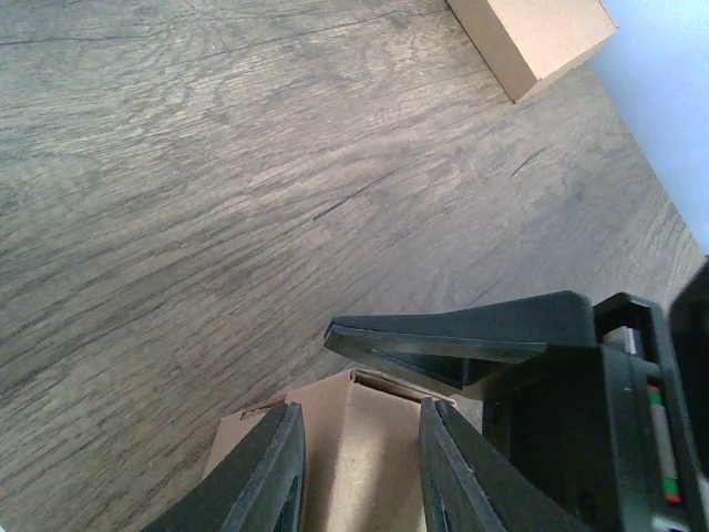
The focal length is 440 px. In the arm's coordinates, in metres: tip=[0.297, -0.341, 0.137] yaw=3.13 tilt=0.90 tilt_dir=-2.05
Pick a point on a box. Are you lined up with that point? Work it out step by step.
Box: at (360, 415)
Spot straight below the gripper: (361, 428)
Offset right in the image ~ -0.002 m
Offset up in the image ~ 0.003 m
Image right, in the arm's axes = (cos(yaw), sin(yaw)) = (cos(3.13), sin(3.13)) = (-1.000, 0.012)
Image up, in the arm's axes = (-sin(yaw), cos(yaw)) = (-0.012, -1.000)
Move = offset right * image right + offset up * image up = -0.002 * (-1.000, 0.012) + 0.003 * (-0.012, -1.000) = (0.002, -0.003) m
New position = tip + move = (0.297, -0.341) + (0.002, -0.003) = (0.299, -0.344) m
Length of the move = sqrt(0.002**2 + (-0.003)**2) = 0.004 m
Lined up (within 0.02 m)? 0.004 < 0.02, so yes
